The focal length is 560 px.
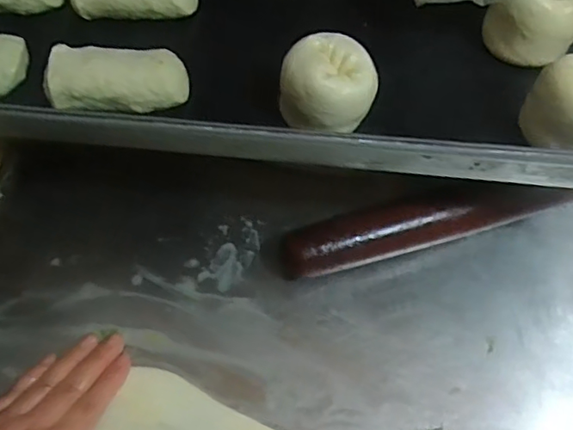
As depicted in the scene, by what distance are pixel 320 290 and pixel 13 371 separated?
233 mm

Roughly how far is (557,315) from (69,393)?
35.2 centimetres

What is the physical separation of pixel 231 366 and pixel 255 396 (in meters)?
0.027

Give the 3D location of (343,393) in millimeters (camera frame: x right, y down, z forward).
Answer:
(39, 124, 389)

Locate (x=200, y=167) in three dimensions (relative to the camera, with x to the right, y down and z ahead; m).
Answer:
(-0.096, -0.052, 0.614)

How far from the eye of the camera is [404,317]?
0.418 m

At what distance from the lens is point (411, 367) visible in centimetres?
39.9

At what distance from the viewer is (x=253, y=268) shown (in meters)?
0.434

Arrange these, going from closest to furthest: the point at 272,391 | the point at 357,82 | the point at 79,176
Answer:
the point at 357,82 < the point at 272,391 < the point at 79,176

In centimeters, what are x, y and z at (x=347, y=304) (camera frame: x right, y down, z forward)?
(4.5, 6.8, 42.2)

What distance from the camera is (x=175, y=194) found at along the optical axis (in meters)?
0.598

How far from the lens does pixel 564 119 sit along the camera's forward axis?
34.6cm

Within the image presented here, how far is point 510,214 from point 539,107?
12.7cm

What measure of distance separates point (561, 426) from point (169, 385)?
26.3 centimetres

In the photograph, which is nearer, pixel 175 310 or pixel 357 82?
pixel 357 82

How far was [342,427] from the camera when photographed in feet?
1.238

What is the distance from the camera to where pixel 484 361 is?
40.3 centimetres

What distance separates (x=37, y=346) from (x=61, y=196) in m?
0.144

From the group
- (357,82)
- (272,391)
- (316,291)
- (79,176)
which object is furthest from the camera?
(79,176)

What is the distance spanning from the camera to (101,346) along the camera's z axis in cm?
38.9

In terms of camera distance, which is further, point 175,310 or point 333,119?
point 175,310

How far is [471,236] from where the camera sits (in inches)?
17.80
